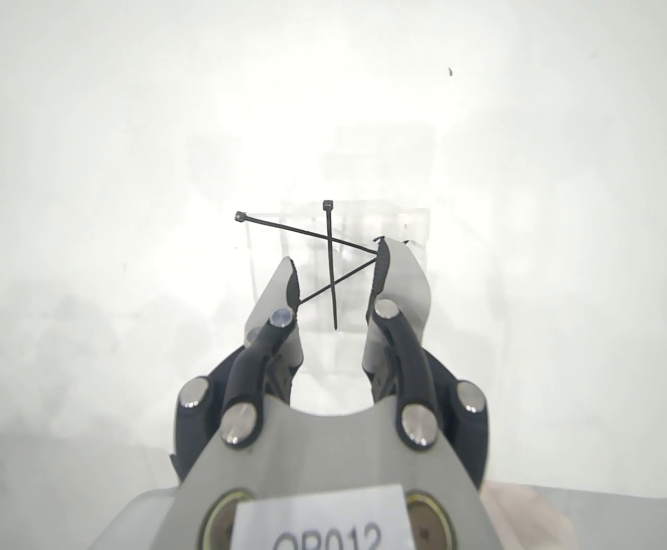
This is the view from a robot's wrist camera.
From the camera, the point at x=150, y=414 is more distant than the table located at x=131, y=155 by 5.2 cm.
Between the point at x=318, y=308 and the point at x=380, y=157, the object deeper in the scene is the point at x=318, y=308.
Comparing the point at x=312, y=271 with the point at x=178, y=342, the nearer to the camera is the point at x=312, y=271.
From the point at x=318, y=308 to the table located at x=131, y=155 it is 16.1 cm.
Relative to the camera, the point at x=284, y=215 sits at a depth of 15.1 cm.
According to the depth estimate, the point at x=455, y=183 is 13.8 cm from the camera.
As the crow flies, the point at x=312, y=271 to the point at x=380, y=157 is 8.4 cm.
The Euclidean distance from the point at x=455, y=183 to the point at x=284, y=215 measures 10.8 cm.
